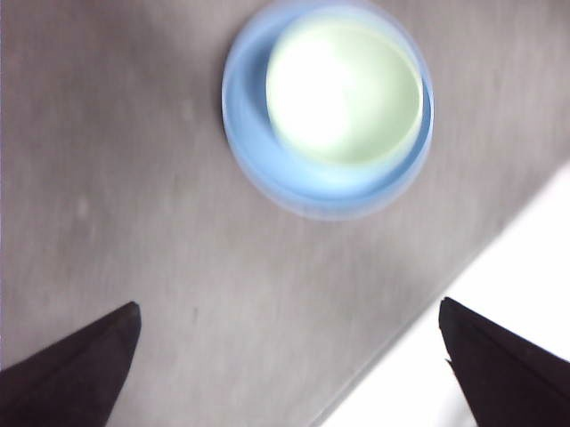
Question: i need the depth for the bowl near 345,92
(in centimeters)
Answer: 39.2 cm from the camera.

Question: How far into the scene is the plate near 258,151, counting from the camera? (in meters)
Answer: Maybe 0.372 m.

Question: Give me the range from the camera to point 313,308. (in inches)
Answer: 15.3 in, roughly.

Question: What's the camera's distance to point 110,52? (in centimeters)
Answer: 36.0 cm.

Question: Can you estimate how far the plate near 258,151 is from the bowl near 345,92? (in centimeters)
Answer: They're about 10.4 cm apart.

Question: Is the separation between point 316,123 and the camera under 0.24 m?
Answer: no

